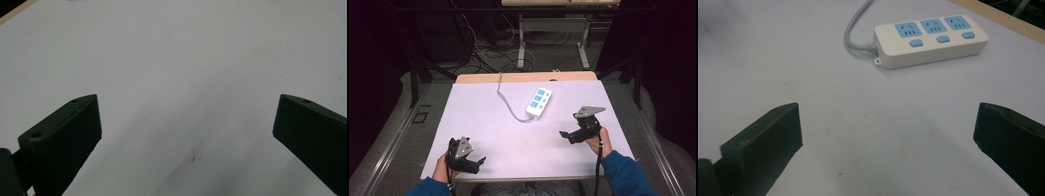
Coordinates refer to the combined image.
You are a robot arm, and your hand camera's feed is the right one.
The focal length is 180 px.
camera-to-power strip at x=931, y=38 distance (centimeters):
26
camera-to-spot at x=834, y=131 distance (centimeters):
21
camera-to-spot at x=850, y=32 distance (centimeters):
31
camera-to-spot at x=1028, y=13 distance (centimeters):
137
camera-to-spot at x=894, y=29 distance (centimeters):
27
